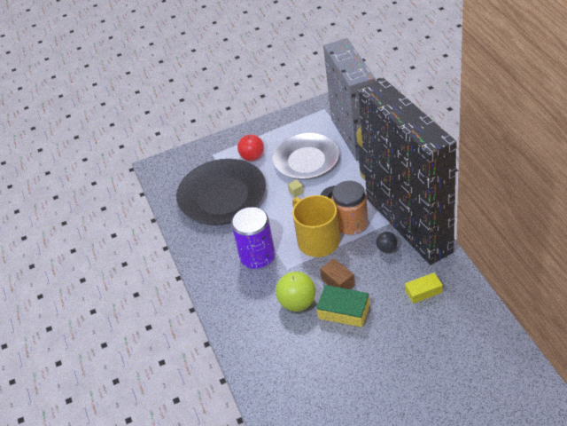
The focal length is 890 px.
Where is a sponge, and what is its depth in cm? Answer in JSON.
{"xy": [343, 305], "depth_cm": 165.7}
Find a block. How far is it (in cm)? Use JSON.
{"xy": [295, 188], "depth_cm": 190.2}
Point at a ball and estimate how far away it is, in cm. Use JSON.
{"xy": [386, 241], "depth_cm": 174.8}
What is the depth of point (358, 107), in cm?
186.6
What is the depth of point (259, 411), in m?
1.56
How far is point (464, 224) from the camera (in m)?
2.65
